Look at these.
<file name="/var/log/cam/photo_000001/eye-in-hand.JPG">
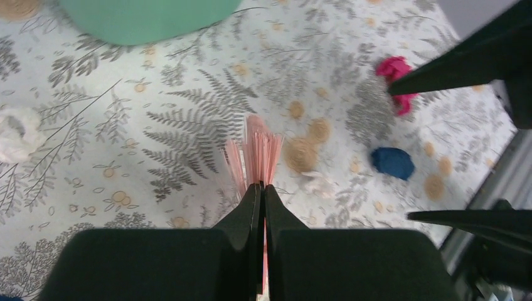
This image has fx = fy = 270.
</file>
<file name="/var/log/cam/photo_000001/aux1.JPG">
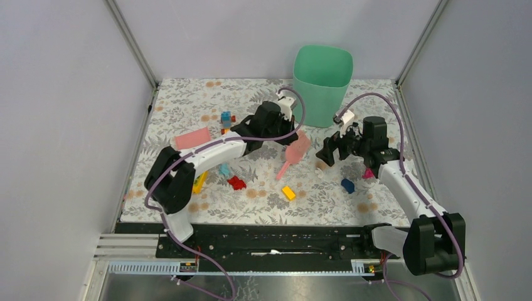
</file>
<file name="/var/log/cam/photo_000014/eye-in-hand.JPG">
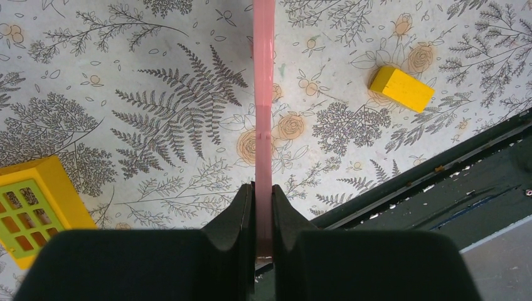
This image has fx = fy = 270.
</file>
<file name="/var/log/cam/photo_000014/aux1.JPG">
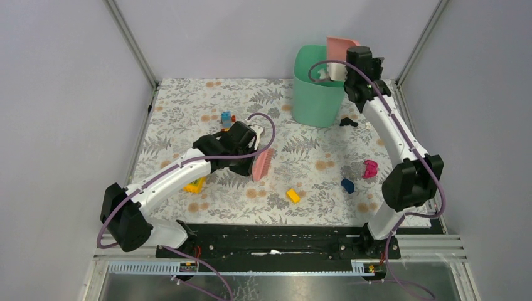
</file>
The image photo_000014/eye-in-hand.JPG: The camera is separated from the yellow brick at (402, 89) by 252 millimetres.
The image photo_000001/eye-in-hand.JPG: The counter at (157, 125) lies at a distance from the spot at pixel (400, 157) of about 295 millimetres.
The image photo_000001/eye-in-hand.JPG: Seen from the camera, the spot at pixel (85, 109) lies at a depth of 251 millimetres.
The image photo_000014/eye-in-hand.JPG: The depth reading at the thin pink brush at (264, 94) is 123 millimetres.
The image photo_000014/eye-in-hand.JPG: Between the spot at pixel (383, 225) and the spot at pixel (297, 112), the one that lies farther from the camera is the spot at pixel (383, 225).
